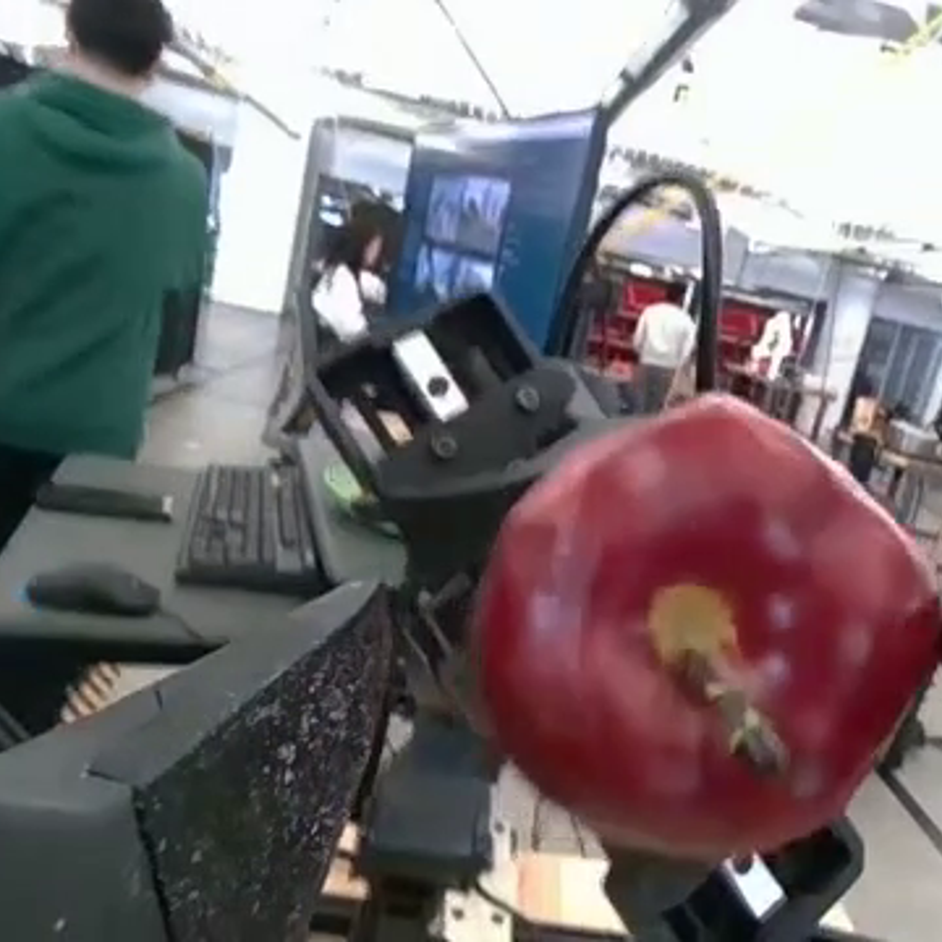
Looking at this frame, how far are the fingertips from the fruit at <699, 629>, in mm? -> 9 millimeters
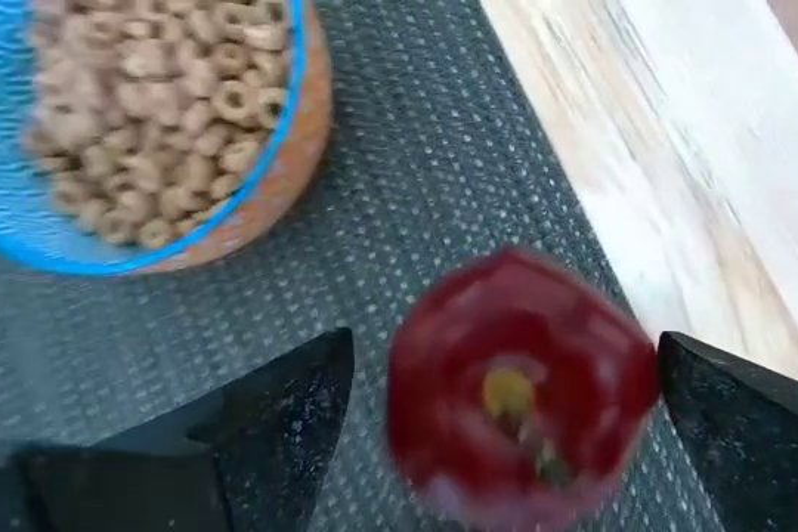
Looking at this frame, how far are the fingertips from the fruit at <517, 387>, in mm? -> 13 millimeters
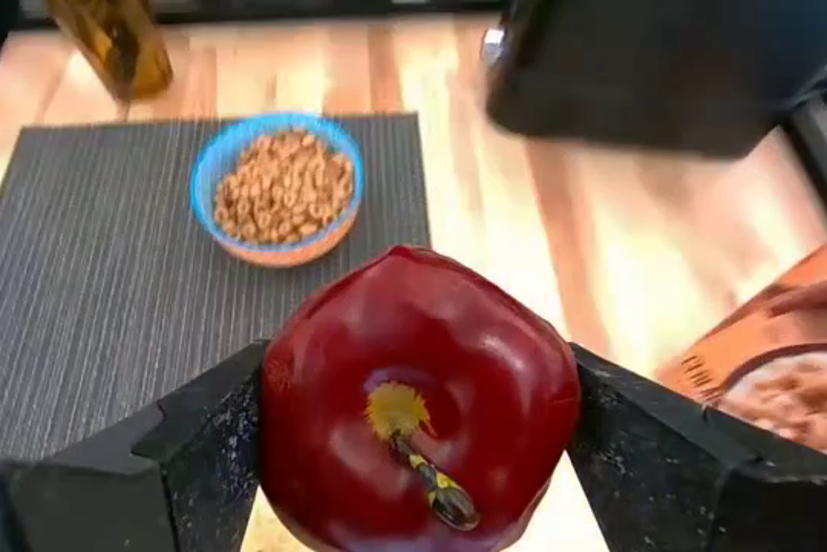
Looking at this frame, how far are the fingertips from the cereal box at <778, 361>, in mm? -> 263 millimeters
